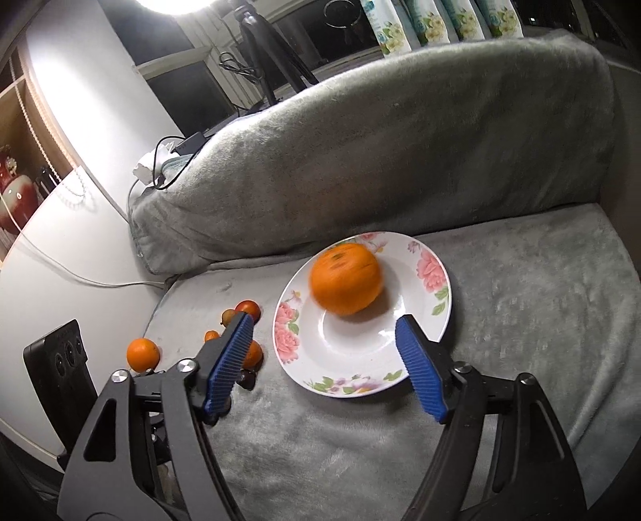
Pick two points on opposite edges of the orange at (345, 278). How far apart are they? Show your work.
Physical size ≈ 6.8 cm
Endpoints: (314, 299), (377, 259)
Size in pixels = √((377 - 314)² + (299 - 259)²) = 75 px
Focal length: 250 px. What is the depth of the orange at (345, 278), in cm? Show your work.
Distance from the camera = focal length × physical size / size in pixels = 250 × 6.8 / 75 = 22.7 cm
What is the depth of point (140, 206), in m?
0.411
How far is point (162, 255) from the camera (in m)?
0.454
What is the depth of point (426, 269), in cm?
21.7
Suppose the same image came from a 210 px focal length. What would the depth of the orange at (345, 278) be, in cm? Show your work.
Distance from the camera = focal length × physical size / size in pixels = 210 × 6.8 / 75 = 19.0 cm
